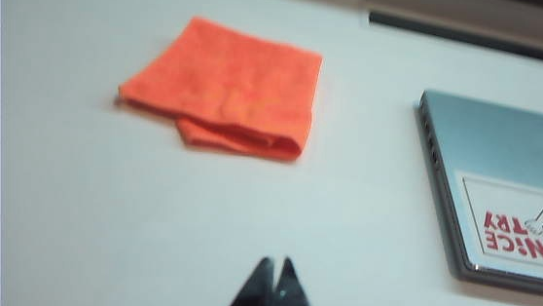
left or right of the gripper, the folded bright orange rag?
left
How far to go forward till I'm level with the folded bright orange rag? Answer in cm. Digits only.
30.8
